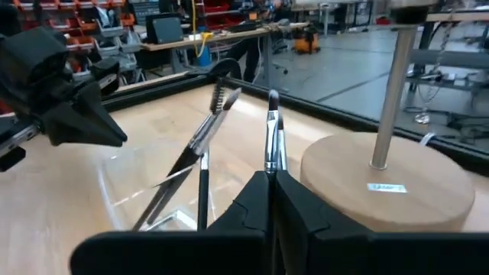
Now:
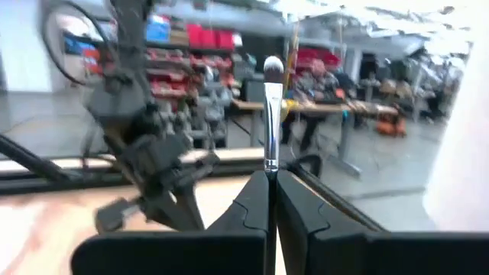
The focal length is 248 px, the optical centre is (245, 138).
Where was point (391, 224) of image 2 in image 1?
[319, 127]
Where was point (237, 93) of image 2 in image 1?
[144, 35]
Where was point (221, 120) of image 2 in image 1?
[135, 68]
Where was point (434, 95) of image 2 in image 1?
[337, 6]
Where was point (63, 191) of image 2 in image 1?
out of view
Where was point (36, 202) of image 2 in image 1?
out of view
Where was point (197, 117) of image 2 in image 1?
hidden
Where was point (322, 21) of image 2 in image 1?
out of view
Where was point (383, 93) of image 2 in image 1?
[294, 12]
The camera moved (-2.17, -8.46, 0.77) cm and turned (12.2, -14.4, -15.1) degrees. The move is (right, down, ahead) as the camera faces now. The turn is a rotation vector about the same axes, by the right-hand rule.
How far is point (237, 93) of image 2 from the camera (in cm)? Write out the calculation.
Same point in image 1: (144, 35)
Lens distortion: small
Corrected for the turn = (144, 35) rotated by (-12.2, 14.4, 15.1) degrees = (235, 84)
Disparity in y = 84 - 93 = -9 px, too small to triangulate
Depth by eye ≈ 227.9 cm
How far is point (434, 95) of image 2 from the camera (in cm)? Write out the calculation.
Same point in image 1: (337, 6)
Lens distortion: small
Corrected for the turn = (337, 6) rotated by (-12.2, 14.4, 15.1) degrees = (433, 91)
Disparity in y = 91 - 95 = -4 px, too small to triangulate
Depth by eye ≈ 392.7 cm
